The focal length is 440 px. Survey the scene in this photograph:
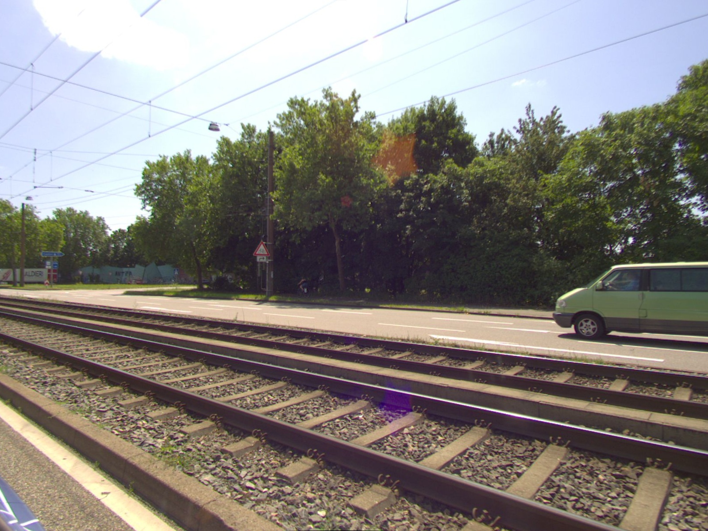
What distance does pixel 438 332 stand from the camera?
12.1m

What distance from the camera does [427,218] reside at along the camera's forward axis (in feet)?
85.9

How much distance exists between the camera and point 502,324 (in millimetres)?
15061

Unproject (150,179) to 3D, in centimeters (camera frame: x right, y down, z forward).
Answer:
(-2118, -865, 4538)

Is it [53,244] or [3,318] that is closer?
[3,318]

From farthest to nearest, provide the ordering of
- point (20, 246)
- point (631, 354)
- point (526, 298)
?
1. point (20, 246)
2. point (526, 298)
3. point (631, 354)

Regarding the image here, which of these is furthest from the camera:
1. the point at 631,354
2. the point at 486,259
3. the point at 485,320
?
the point at 486,259

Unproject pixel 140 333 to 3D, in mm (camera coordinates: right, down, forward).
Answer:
(-4800, 1484, 9792)

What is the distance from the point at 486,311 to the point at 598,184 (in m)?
7.46

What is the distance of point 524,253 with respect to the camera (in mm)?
22775

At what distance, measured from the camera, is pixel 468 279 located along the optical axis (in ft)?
81.0

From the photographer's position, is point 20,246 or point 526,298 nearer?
point 526,298

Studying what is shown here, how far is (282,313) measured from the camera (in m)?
19.0

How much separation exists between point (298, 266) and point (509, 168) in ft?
61.4

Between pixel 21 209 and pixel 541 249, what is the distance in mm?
73963

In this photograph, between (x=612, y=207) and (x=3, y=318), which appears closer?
(x=3, y=318)

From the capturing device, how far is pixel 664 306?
10.1 metres

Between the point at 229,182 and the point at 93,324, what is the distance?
29.1 m

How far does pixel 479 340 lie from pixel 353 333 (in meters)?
3.20

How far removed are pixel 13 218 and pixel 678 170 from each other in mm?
77902

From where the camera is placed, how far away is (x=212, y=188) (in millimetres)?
39109

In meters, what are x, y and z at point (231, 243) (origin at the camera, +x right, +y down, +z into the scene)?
(-12.53, -2.20, 44.82)

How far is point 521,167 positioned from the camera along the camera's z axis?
2523cm
